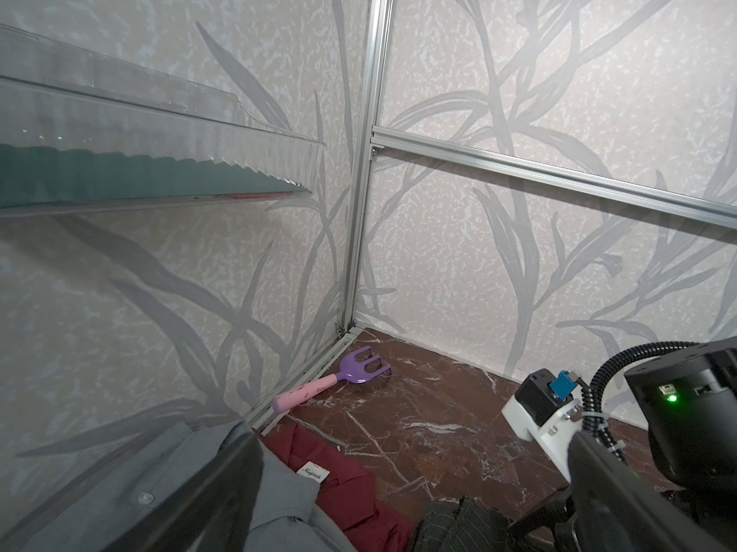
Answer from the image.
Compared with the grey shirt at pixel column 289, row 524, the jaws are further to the right in the image.
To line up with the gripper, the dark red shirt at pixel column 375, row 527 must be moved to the right in this image.
